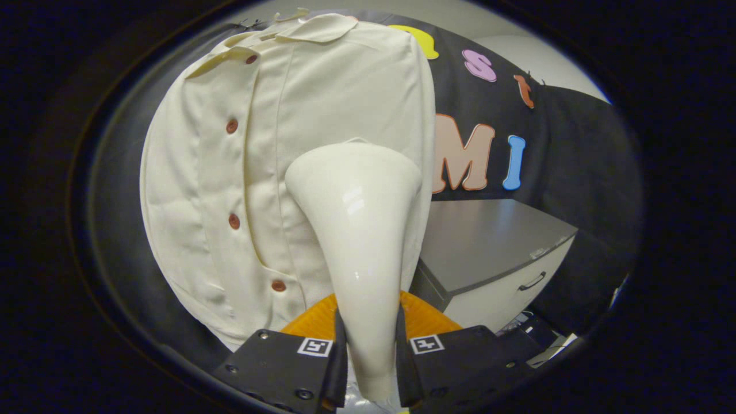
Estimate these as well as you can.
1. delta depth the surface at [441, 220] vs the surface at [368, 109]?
9.2 inches
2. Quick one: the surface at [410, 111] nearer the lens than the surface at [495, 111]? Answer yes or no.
yes
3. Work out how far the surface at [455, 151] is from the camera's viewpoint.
22.5 inches
